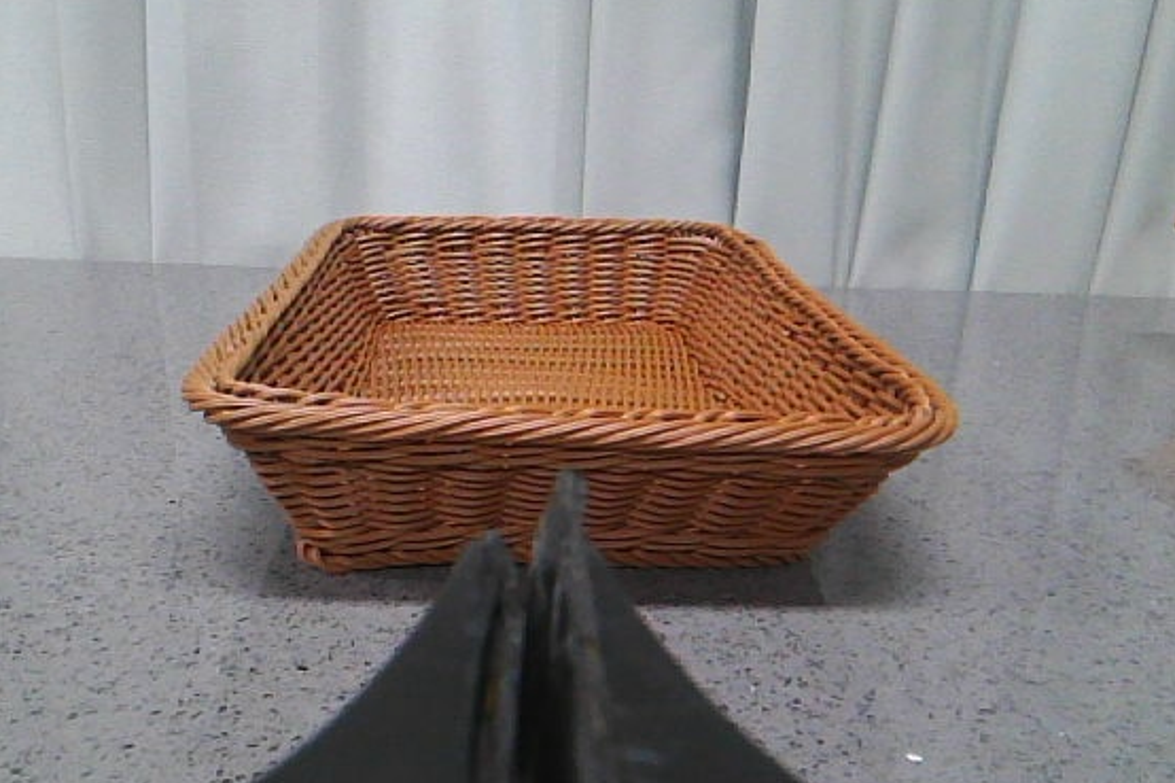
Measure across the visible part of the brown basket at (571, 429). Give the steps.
Real size ≈ 24.0 cm
Edges: (185, 397), (936, 385)
Size in pixels = sqrt((936 - 185)^2 + (397 - 385)^2) = 751 px
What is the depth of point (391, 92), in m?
0.75
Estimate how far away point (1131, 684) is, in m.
0.30
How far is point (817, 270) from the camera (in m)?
0.80
